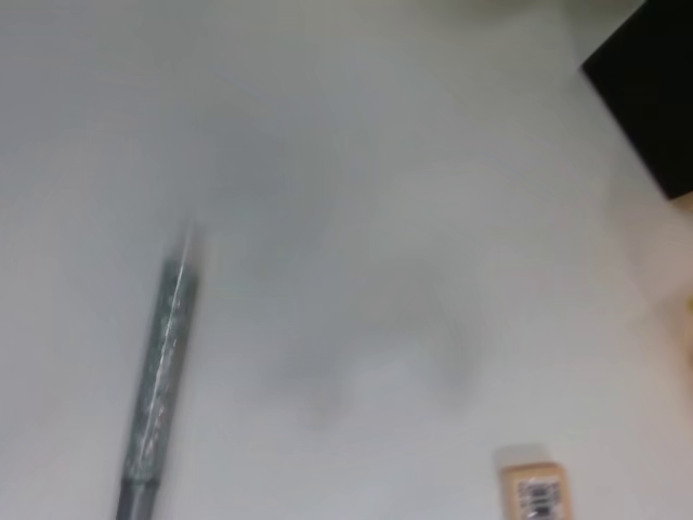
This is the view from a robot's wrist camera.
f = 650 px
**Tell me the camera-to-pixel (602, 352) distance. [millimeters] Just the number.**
273

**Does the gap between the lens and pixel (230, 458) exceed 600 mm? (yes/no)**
no

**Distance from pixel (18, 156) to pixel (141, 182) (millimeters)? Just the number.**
49

